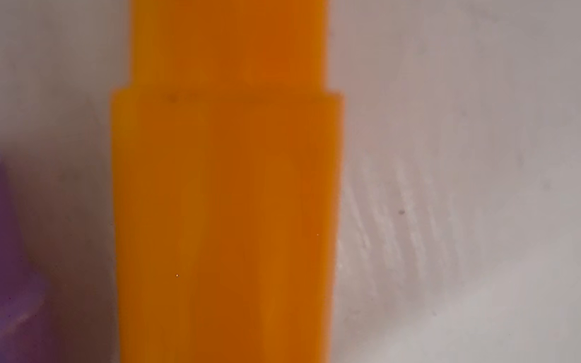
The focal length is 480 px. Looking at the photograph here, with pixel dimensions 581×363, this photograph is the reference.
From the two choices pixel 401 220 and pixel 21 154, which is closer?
pixel 21 154

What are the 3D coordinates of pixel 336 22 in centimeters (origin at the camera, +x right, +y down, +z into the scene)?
(0.7, -2.4, 8.3)

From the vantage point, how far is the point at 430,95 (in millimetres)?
91

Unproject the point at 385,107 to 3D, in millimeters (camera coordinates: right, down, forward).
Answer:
(16, -12, 90)

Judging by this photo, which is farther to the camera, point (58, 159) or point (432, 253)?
point (432, 253)

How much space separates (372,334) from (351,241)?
2.3cm

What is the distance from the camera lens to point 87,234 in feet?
0.272

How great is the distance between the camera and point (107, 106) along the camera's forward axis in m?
0.077

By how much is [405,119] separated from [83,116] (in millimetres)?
57

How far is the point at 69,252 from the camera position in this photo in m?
0.083

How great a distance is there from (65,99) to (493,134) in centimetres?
7.7

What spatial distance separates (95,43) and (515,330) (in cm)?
10.5

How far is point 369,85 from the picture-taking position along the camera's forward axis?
8.8 centimetres

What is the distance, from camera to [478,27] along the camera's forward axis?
3.52 inches

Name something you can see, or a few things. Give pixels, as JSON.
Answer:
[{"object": "orange microphone", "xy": [226, 249]}]

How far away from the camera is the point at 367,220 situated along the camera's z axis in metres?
0.096

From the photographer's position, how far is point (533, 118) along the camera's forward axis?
98mm
